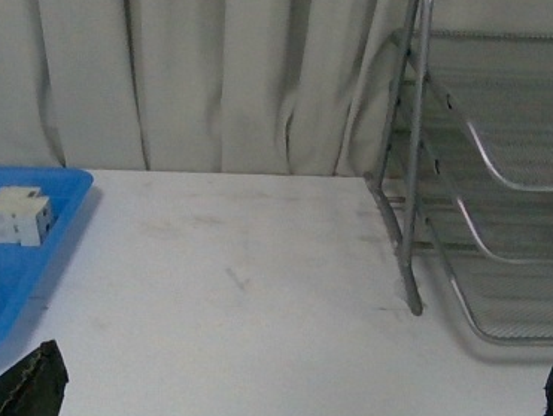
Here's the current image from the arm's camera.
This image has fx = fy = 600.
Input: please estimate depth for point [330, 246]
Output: Point [330, 246] sits about 63.4 centimeters away.
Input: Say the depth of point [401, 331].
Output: I'd say 51.7 centimeters.
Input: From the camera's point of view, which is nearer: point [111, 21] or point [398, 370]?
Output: That would be point [398, 370].
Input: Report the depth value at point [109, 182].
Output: 74.2 centimeters from the camera.
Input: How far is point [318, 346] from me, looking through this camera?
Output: 49.5 centimeters from the camera.
